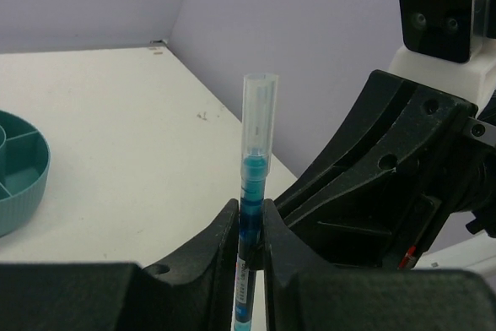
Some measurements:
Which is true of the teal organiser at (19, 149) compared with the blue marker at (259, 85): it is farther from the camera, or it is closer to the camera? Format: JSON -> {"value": "farther"}
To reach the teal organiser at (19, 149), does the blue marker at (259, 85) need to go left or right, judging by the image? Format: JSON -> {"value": "left"}
